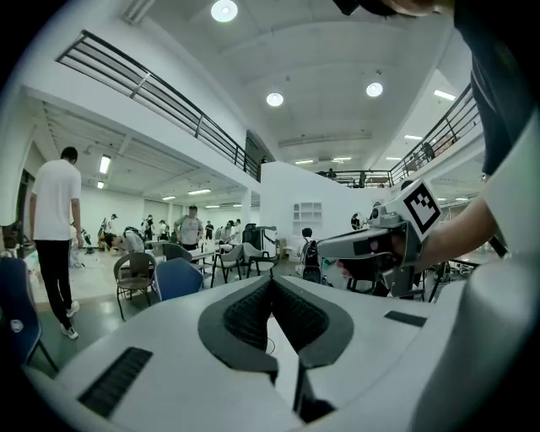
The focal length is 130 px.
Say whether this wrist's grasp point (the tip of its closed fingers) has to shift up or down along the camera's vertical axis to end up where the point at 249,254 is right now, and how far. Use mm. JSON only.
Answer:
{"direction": "down", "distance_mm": 716}

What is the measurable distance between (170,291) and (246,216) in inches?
157.14

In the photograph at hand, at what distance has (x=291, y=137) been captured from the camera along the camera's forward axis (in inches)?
289.12

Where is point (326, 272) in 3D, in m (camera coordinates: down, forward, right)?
(1.588, 3.099, 1.480)

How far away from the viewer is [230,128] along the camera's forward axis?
415.8 centimetres

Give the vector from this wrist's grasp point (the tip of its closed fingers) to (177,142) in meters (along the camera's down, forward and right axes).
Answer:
(-1.509, 1.954, -1.918)

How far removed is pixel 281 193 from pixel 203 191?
341.6cm

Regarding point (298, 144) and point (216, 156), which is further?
point (298, 144)

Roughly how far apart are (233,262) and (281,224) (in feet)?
9.996

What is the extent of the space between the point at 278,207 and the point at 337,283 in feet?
11.998

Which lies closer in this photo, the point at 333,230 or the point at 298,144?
the point at 333,230

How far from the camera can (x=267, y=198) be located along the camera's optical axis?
5601mm

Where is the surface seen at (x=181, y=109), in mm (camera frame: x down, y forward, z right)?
(-2486, 2156, -2128)

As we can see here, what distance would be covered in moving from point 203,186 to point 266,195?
9.188 feet

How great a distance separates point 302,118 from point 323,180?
386.7cm

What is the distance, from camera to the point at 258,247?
3.737 meters

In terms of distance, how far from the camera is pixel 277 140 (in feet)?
25.348

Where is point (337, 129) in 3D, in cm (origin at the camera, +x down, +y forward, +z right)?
(-501.8, 631.5, 399.4)

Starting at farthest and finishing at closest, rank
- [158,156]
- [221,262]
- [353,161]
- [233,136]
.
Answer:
[353,161] > [233,136] > [158,156] > [221,262]

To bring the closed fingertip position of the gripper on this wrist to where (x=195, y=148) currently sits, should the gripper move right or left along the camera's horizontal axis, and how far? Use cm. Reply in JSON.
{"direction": "left", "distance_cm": 176.2}

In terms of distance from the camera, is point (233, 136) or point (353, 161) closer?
point (233, 136)

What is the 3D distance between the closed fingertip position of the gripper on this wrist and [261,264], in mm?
2498

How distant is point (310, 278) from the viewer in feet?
7.136

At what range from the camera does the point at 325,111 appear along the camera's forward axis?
514.4cm

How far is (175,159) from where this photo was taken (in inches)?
112.13

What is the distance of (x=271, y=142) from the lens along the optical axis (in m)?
7.131

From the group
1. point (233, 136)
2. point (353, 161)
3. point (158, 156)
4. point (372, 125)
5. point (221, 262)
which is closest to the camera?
point (221, 262)
